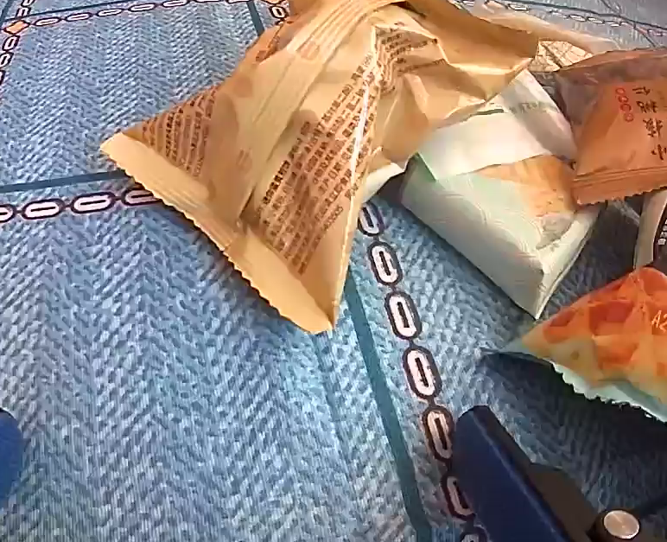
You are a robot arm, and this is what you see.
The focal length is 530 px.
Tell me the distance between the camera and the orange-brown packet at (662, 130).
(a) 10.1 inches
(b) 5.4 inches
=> (b)
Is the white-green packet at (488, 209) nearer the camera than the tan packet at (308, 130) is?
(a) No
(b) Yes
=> (a)
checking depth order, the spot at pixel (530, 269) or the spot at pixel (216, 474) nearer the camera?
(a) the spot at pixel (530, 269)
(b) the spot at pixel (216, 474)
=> (b)
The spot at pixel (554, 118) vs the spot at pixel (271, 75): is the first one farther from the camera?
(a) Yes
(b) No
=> (a)
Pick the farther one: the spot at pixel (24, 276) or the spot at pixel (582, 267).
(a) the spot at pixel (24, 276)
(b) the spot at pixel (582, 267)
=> (b)
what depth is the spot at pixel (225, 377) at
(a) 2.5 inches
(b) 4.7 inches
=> (b)
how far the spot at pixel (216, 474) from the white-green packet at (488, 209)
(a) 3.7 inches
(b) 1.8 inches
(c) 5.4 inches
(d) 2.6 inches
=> (a)
